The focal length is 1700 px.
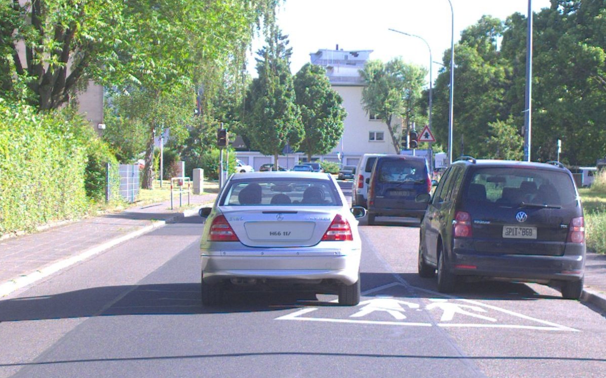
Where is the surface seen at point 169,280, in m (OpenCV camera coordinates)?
(-1.76, 1.20, 22.39)

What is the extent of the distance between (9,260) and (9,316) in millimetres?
7363

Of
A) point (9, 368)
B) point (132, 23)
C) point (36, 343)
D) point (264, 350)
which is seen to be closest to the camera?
point (9, 368)

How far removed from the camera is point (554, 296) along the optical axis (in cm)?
2074

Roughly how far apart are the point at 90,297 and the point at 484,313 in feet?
15.4

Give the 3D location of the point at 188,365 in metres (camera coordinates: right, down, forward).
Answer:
(-0.88, 1.35, 13.11)

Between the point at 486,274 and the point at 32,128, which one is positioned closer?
the point at 486,274

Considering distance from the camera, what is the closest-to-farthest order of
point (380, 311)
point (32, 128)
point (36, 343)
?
point (36, 343) < point (380, 311) < point (32, 128)

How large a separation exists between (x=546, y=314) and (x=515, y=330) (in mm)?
2175

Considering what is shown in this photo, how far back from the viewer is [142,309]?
59.4 ft

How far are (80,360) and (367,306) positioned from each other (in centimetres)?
459

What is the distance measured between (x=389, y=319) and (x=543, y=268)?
10.6 ft

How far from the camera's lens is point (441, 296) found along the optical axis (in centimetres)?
2029

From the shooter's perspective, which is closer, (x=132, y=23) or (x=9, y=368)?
(x=9, y=368)

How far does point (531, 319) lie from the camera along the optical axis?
1770 cm

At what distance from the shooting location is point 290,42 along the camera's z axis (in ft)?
237

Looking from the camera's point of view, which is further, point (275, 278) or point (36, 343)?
point (275, 278)

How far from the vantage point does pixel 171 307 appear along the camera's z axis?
18.1 m

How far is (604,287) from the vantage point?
857 inches

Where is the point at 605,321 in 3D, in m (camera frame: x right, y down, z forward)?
(3.21, 1.39, 18.13)

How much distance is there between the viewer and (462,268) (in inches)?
795

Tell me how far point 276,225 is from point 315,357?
3.50 meters

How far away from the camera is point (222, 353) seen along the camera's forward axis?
13918 millimetres
